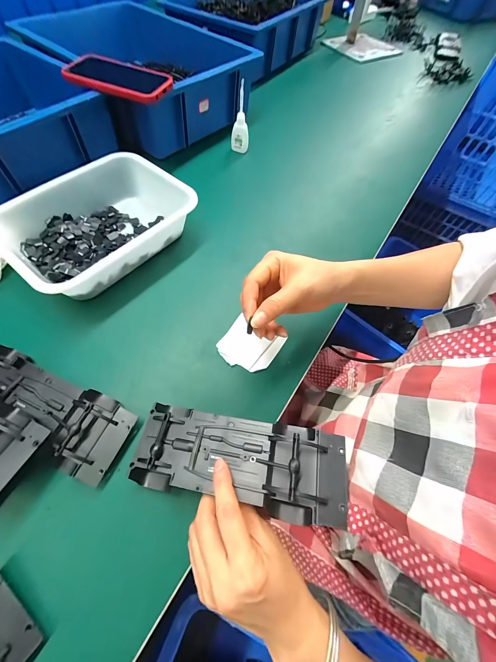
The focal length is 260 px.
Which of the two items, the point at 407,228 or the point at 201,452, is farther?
the point at 407,228

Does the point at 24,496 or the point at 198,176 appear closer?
the point at 24,496

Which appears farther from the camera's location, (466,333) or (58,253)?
(58,253)

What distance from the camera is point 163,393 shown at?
0.302 m

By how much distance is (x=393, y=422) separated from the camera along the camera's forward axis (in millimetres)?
250

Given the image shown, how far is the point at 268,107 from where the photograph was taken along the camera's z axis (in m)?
0.848

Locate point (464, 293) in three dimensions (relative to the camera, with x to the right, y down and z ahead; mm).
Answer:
(229, -40, 290)

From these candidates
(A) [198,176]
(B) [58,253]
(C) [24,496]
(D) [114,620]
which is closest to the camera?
(D) [114,620]

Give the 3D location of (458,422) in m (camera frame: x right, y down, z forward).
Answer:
(0.154, 0.067, 0.202)

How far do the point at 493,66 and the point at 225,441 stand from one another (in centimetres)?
132.0

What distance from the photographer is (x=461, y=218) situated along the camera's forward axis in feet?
3.826

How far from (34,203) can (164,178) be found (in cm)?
19.2

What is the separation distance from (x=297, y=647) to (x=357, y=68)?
4.457 feet

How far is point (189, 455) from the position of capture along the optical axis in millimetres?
247

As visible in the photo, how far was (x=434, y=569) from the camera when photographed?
181 millimetres

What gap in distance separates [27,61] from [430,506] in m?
0.920

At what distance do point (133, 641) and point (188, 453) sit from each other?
0.139 meters

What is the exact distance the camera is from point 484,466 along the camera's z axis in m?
0.181

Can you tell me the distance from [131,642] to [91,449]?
15.1 cm

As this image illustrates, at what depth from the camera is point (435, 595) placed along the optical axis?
179mm

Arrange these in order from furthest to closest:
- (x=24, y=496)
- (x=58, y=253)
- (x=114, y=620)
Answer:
1. (x=58, y=253)
2. (x=24, y=496)
3. (x=114, y=620)

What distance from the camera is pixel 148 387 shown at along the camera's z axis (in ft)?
0.999

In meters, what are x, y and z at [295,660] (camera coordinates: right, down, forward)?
(0.034, 0.239, 0.196)
